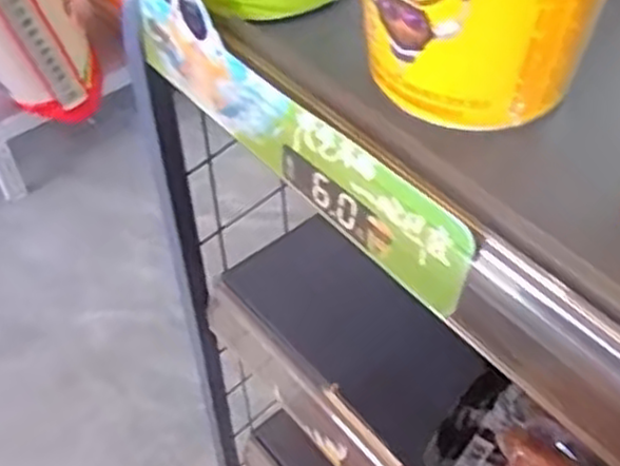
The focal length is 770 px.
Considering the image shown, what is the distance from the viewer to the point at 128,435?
158.3cm

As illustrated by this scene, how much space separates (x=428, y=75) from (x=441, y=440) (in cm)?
22.0

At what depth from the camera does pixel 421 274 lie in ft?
0.88

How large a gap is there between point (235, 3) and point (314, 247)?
261 mm

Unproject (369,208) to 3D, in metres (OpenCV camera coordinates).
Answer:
(0.021, -0.009, 0.276)

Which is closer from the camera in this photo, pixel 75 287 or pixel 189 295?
pixel 189 295

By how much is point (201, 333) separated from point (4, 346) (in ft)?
4.38

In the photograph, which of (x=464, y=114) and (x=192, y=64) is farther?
(x=192, y=64)

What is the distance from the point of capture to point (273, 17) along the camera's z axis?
31.9 cm

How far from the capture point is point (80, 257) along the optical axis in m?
1.83

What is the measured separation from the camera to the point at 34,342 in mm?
1741

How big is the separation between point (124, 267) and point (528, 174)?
160.8 centimetres

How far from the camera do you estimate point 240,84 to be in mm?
305

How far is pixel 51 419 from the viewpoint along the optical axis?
1.66 metres

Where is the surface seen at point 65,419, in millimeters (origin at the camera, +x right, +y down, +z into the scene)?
(-509, 388, 1650)

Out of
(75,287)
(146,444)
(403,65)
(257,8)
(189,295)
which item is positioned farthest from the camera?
(75,287)

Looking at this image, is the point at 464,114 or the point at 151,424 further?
the point at 151,424

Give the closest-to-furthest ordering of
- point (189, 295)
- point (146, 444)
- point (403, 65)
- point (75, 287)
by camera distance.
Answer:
point (403, 65) → point (189, 295) → point (146, 444) → point (75, 287)

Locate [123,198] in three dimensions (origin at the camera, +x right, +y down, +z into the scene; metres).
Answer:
(-0.452, -0.085, 1.907)

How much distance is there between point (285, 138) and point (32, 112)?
5.514 ft

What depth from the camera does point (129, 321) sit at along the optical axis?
1760 millimetres

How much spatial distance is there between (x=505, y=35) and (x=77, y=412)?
1.58 meters

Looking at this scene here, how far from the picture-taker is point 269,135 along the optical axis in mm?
306
